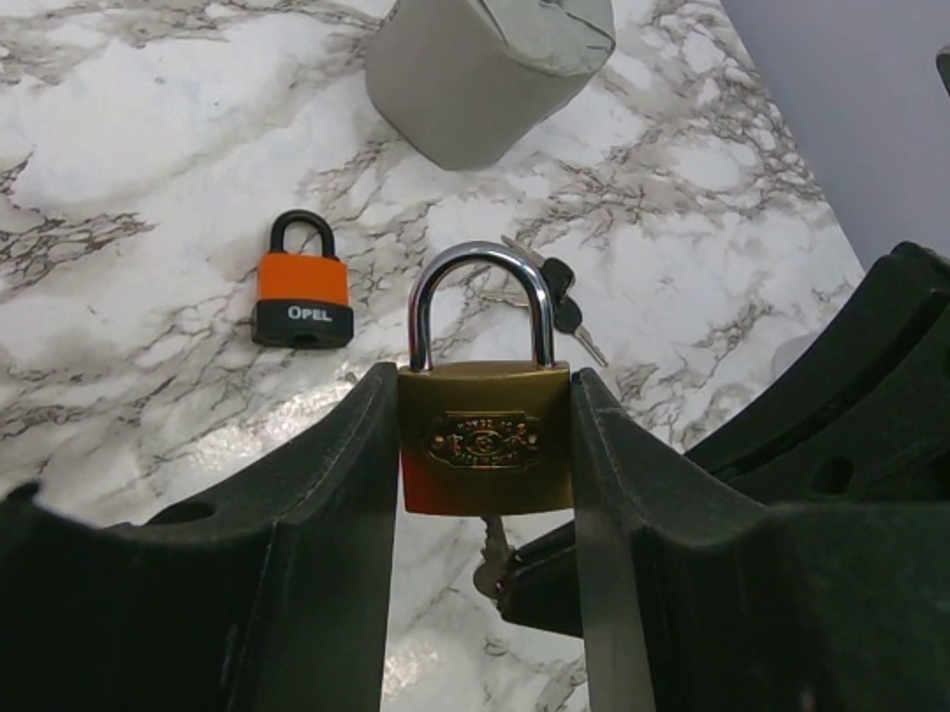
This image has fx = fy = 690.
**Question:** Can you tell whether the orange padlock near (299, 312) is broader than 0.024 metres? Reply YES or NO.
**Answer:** YES

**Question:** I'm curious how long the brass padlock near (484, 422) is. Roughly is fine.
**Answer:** 0.06 metres

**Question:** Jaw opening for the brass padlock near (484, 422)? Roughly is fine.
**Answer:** 0.03 metres

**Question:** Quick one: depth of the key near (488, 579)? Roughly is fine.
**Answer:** 0.17 metres

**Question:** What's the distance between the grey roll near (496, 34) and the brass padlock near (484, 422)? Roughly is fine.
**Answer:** 0.24 metres

